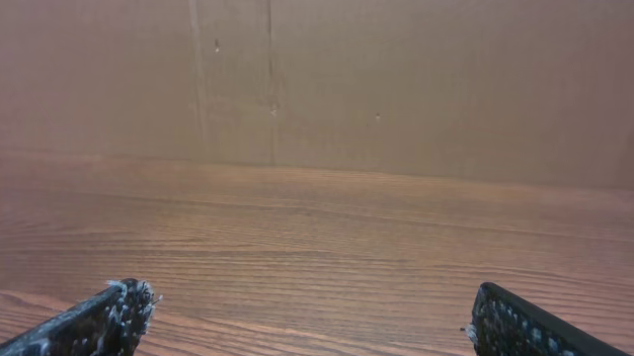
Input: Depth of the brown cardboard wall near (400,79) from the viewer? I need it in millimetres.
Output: 561mm
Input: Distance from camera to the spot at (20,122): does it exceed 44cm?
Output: yes
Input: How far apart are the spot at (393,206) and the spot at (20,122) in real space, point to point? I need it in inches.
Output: 31.8in
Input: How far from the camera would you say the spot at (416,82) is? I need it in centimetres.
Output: 55.9cm
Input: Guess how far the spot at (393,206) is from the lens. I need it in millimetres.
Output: 513mm
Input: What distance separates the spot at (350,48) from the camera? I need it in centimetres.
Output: 55.2cm
